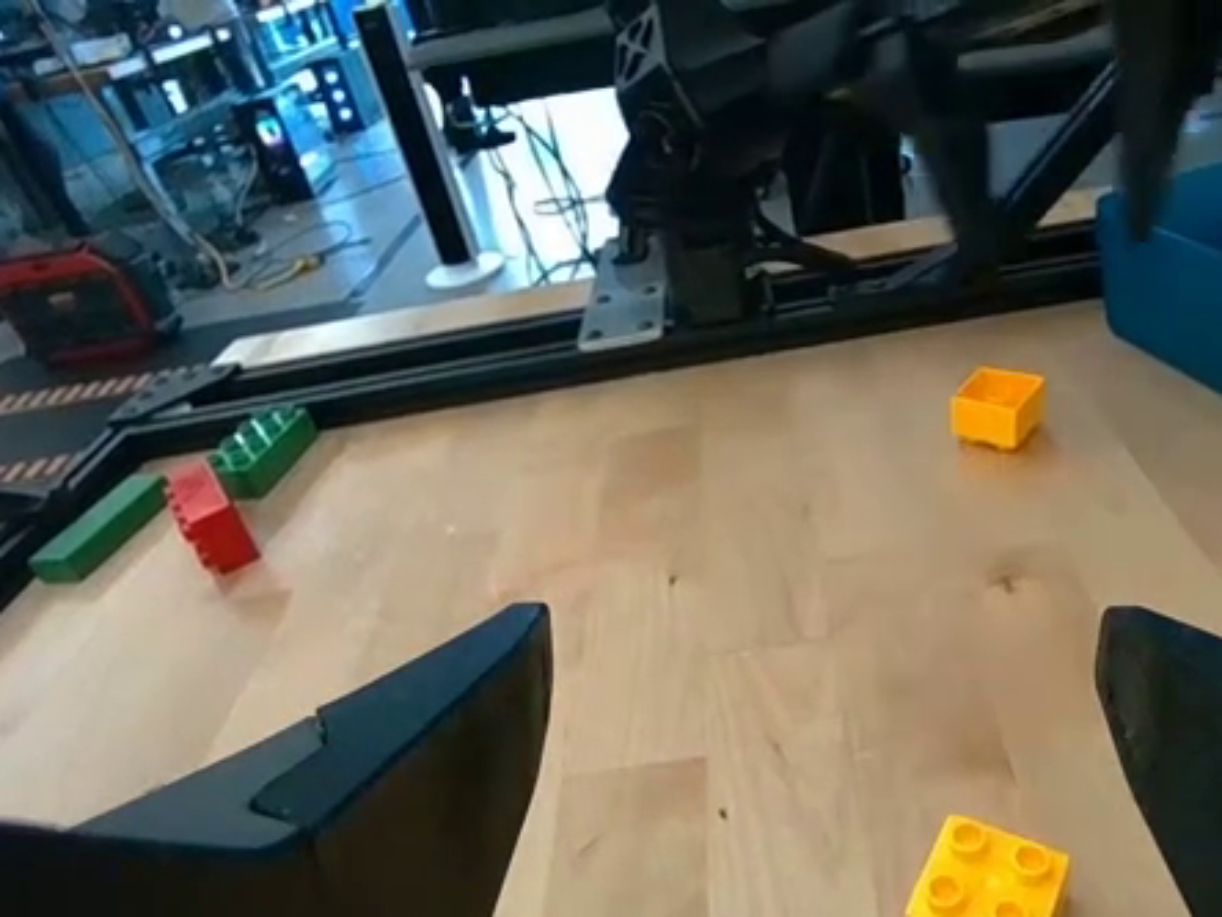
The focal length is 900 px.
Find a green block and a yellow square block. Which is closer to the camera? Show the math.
Green block: pixel (122, 510), depth ≈ 46.5 cm
Yellow square block: pixel (986, 899), depth ≈ 21.6 cm
Depths: 21.6 < 46.5
Closer: yellow square block
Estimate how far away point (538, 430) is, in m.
0.487
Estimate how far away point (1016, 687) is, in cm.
29.0
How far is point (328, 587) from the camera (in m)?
0.399
